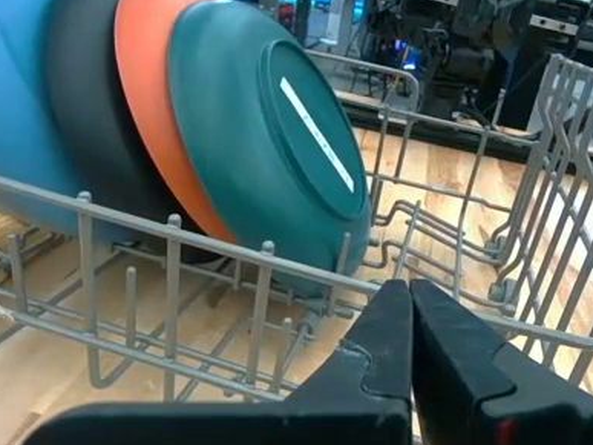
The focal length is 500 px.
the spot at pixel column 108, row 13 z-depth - 27.5cm.
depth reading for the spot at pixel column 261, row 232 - 26.7cm.
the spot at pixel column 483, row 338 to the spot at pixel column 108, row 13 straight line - 27.1cm.
